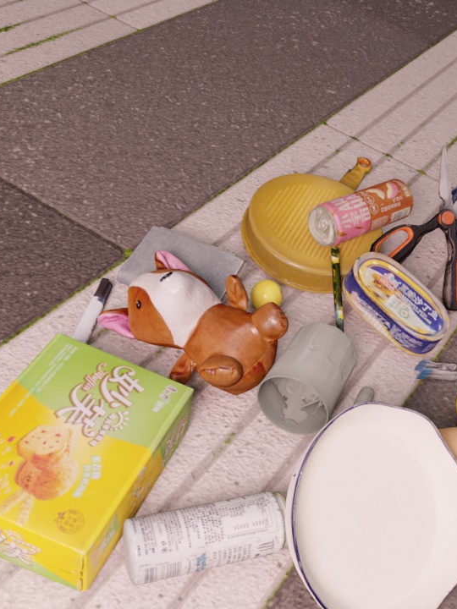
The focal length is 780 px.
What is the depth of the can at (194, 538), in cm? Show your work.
Edge pixels: (125, 553), (284, 521)
Physical size: about 14.7 cm
Size in pixels = sqrt((284 - 125)^2 + (553 - 521)^2) = 162 px
Depth = focal length * physical size / size in pixels = 780 * 14.7 / 162 = 70.8 cm
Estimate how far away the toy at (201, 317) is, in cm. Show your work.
Edge pixels: (133, 281), (264, 378)
Physical size: about 18.2 cm
Size in pixels = sqrt((264 - 133)^2 + (378 - 281)^2) = 163 px
Depth = focal length * physical size / size in pixels = 780 * 18.2 / 163 = 87.1 cm
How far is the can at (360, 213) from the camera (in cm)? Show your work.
Edge pixels: (310, 233), (410, 189)
Physical size: about 14.6 cm
Size in pixels = sqrt((410 - 310)^2 + (233 - 189)^2) = 109 px
Depth = focal length * physical size / size in pixels = 780 * 14.6 / 109 = 104.5 cm
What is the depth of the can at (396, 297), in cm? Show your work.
Edge pixels: (354, 262), (443, 340)
Physical size: about 14.9 cm
Size in pixels = sqrt((443 - 354)^2 + (340 - 262)^2) = 118 px
Depth = focal length * physical size / size in pixels = 780 * 14.9 / 118 = 98.5 cm
